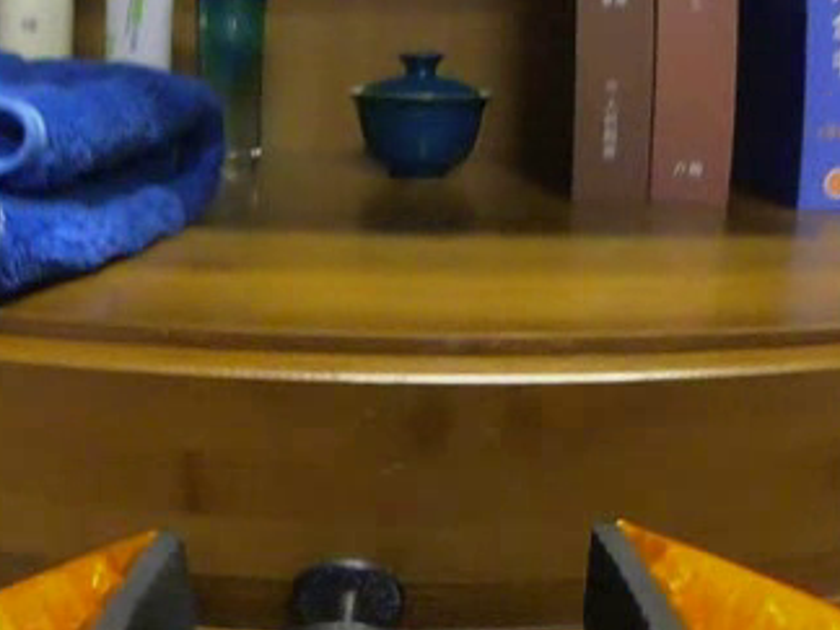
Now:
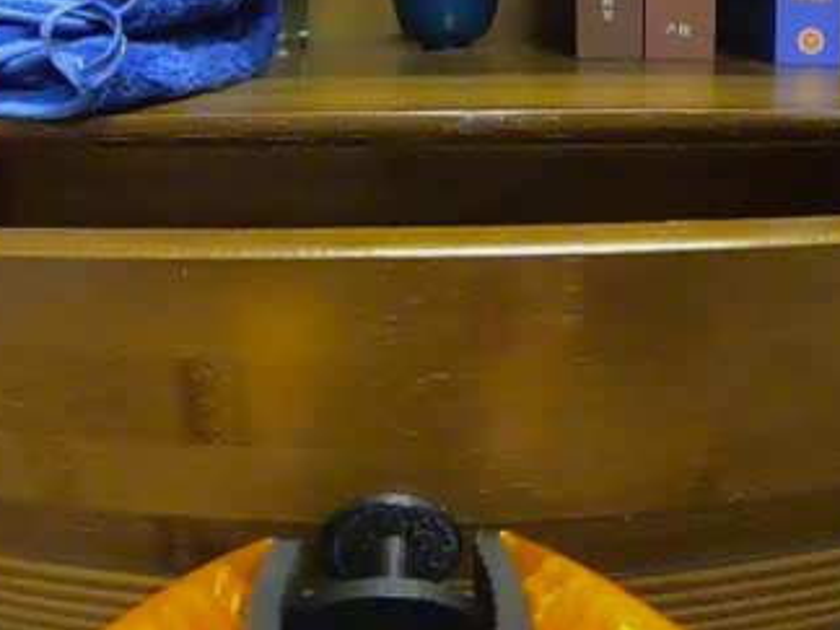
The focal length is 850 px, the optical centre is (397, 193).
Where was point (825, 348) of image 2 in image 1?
out of view
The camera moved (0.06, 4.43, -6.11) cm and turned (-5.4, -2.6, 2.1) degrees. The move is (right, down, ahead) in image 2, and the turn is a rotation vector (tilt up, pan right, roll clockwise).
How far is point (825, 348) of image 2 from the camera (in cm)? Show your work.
In image 1: out of view, so can't triangulate
Depth by eye ~ 14.0 cm
